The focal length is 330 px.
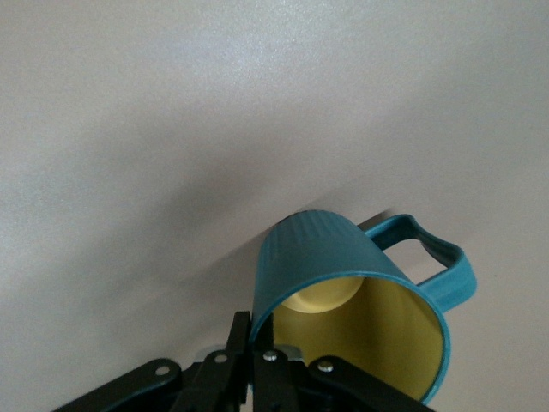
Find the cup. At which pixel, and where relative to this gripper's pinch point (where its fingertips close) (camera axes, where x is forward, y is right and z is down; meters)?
(329, 254), offset (-0.018, 0.034, -0.039)

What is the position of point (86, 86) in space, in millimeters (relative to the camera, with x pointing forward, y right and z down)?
(175, -101, -65)

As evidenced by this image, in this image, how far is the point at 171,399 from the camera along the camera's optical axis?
105 millimetres

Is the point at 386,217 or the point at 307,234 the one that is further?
the point at 386,217

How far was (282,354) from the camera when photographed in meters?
0.120

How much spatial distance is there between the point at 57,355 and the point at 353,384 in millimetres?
222

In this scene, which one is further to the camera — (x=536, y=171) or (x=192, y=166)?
(x=536, y=171)

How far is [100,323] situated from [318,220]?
16.2cm

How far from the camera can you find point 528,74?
0.198 meters

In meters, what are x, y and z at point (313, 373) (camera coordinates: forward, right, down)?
(0.107, 0.012, 0.054)

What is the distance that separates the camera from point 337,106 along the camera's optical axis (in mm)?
193

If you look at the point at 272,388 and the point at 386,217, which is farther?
the point at 386,217

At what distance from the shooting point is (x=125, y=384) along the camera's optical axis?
10.2 cm

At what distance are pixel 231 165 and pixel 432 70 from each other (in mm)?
130

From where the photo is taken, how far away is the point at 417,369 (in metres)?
0.154

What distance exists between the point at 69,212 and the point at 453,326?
0.282m

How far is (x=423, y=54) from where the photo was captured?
188 millimetres

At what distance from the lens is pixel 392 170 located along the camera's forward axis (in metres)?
0.209
